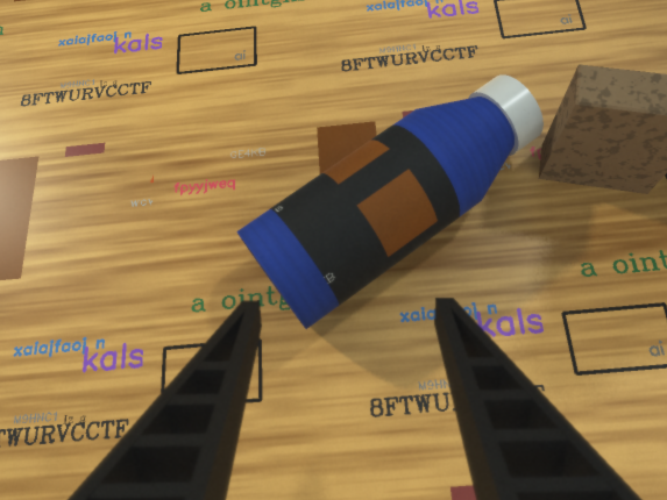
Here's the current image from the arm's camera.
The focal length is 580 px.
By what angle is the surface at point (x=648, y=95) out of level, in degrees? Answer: 0
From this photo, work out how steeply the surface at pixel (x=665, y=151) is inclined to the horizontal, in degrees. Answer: 90
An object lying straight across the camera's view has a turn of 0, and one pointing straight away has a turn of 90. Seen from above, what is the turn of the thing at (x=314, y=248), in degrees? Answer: 36
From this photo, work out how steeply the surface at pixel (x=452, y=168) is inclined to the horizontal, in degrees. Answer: 33
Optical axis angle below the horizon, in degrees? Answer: 69
